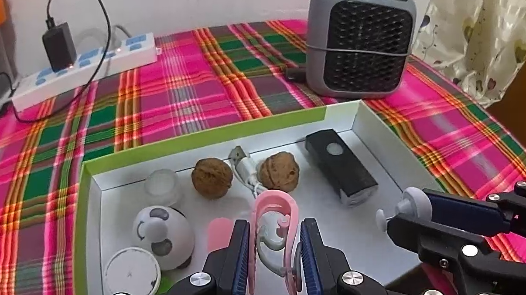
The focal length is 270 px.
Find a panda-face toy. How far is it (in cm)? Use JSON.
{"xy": [162, 236], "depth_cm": 14.6}
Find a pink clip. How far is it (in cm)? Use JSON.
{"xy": [278, 206], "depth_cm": 12.2}
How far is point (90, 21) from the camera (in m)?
0.380
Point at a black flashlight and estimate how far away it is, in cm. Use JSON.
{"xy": [340, 174], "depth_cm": 18.7}
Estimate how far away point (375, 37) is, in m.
0.234
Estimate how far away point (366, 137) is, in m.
0.234
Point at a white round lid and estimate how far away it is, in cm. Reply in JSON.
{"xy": [131, 272], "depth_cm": 11.6}
